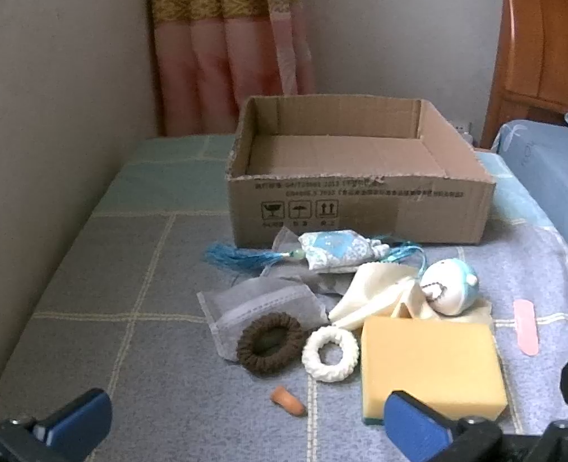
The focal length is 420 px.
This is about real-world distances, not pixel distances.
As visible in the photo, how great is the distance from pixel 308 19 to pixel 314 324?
1.069 metres

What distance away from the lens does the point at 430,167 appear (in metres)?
0.512

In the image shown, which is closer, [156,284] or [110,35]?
[156,284]

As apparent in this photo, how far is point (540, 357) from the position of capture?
0.943 feet

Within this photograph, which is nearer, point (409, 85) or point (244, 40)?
point (244, 40)

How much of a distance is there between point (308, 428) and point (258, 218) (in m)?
0.195

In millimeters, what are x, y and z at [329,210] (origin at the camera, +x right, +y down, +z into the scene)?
(41, -19, 378)

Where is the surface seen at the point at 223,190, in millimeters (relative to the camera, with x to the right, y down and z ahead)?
(-71, -48, 490)

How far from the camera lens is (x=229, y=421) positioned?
0.832 ft

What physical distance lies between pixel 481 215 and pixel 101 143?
1.597 feet

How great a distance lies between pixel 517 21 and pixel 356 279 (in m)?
1.093

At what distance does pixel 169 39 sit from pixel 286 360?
2.349ft

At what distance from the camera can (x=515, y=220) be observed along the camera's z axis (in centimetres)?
44.9

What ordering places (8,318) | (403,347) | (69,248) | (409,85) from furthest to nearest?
1. (409,85)
2. (69,248)
3. (8,318)
4. (403,347)

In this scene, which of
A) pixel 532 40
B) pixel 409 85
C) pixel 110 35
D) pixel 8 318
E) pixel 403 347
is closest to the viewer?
pixel 403 347

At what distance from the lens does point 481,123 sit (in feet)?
4.303

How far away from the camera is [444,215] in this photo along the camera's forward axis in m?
0.379

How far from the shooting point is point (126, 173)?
537mm

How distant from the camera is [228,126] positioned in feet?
2.846

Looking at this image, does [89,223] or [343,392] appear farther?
[89,223]

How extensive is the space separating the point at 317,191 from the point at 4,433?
31.8 centimetres

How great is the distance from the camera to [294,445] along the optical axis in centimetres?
24.1

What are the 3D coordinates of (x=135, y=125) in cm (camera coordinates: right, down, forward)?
(-25.6, -19.3, 69.2)
